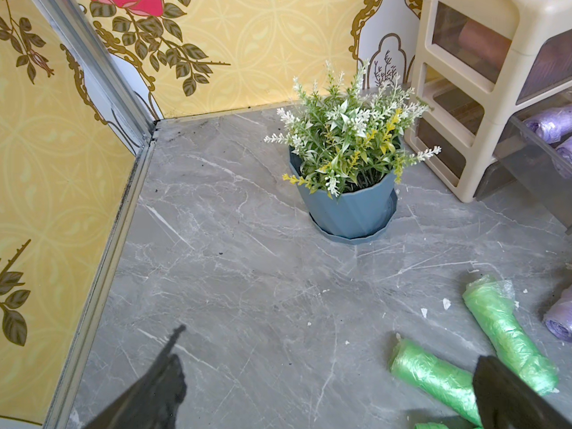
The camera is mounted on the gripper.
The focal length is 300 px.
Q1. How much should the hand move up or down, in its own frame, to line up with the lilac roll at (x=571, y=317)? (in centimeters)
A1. It's 15.2cm down in the gripper's frame.

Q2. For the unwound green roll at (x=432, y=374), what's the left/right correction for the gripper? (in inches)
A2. That's 4.2in to the right.

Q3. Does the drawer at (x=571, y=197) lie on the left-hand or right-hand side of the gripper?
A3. It's right for the drawer at (x=571, y=197).

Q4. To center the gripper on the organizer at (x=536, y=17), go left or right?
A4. I'm going with right.

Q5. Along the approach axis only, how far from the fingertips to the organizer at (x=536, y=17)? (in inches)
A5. About 8.7in along the axis.

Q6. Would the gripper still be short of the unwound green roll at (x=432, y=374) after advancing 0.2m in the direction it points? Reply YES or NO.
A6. NO.

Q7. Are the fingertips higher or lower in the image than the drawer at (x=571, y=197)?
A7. In the image, the fingertips appear lower than the drawer at (x=571, y=197).

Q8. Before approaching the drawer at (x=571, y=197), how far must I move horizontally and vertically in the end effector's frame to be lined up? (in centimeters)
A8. The sideways and vertical offset from the gripper's axis to the drawer at (x=571, y=197) is 24.4cm to the right and 3.9cm down.

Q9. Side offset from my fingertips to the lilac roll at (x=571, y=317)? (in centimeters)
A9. My estimate is 25.8cm to the right.

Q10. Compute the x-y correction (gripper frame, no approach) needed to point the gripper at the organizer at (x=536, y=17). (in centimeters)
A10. It's 17.6cm to the right and 10.5cm up in the gripper's frame.

